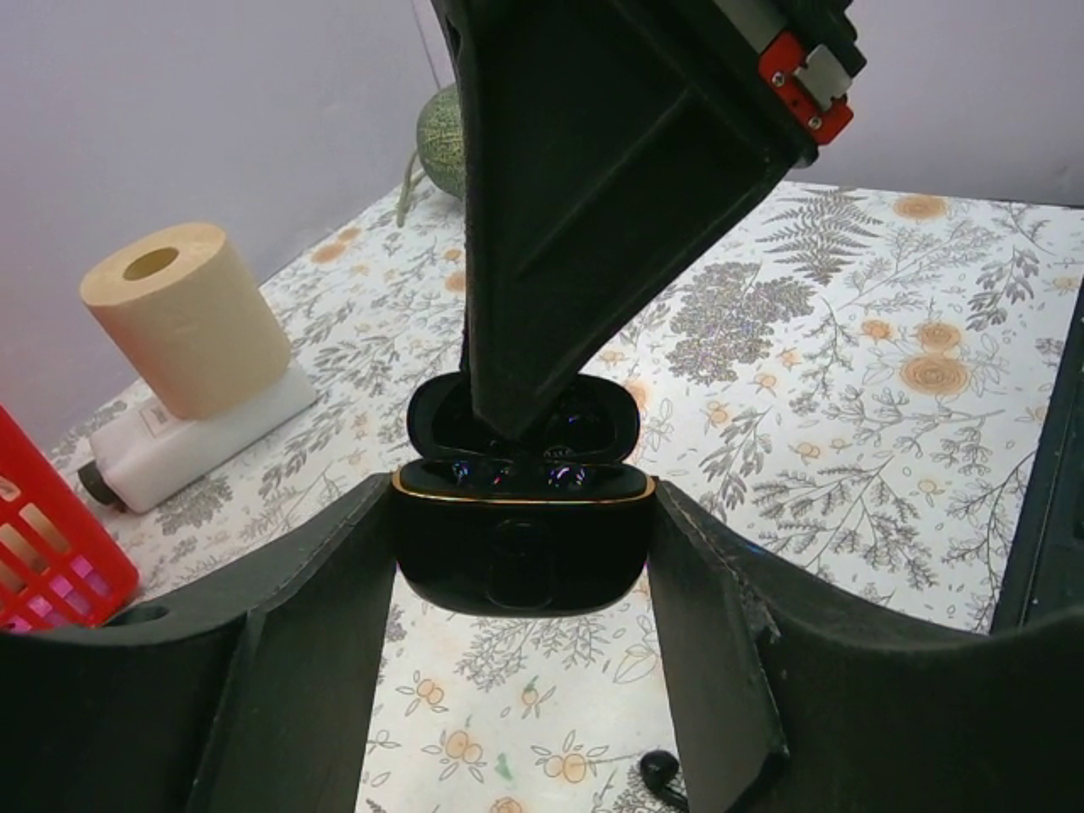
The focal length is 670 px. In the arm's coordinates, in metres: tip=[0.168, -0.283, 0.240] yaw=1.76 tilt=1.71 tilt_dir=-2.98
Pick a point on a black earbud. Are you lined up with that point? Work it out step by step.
Black earbud: at (661, 766)
Going straight down, the gripper lands at: (522, 492)
Error right in the picture ~ 0.020 m
Error up in the picture ~ 0.016 m (as if seen from straight overhead; perspective puts the point's pixel below the landing spot)
Picture right, in the arm's axes = (cos(yaw), sin(yaw)) = (cos(1.76), sin(1.76)) = (-0.188, 0.982)
Picture up, in the arm's axes = (-sin(yaw), cos(yaw)) = (-0.982, -0.188)
Move = error right * picture right + error up * picture up = 0.020 * (-0.188, 0.982) + 0.016 * (-0.982, -0.188) = (-0.019, 0.017) m
Goal = tip + move = (0.168, -0.283) + (-0.019, 0.017) = (0.149, -0.266) m
Length of the move = sqrt((-0.019)**2 + 0.017**2) = 0.025 m
Lined up (within 0.02 m)? 0.025 >= 0.02, so no
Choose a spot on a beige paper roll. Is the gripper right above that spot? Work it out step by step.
Beige paper roll: at (182, 305)
Going straight down, the gripper lands at: (522, 492)
Error right in the picture ~ -0.254 m
Error up in the picture ~ 0.275 m
Picture right, in the arm's axes = (cos(yaw), sin(yaw)) = (cos(1.76), sin(1.76)) = (-0.188, 0.982)
Picture up, in the arm's axes = (-sin(yaw), cos(yaw)) = (-0.982, -0.188)
Move = error right * picture right + error up * picture up = -0.254 * (-0.188, 0.982) + 0.275 * (-0.982, -0.188) = (-0.222, -0.301) m
Goal = tip + move = (0.168, -0.283) + (-0.222, -0.301) = (-0.054, -0.584) m
Length of the move = sqrt((-0.222)**2 + (-0.301)**2) = 0.374 m
Lined up (within 0.02 m)? 0.374 >= 0.02, so no
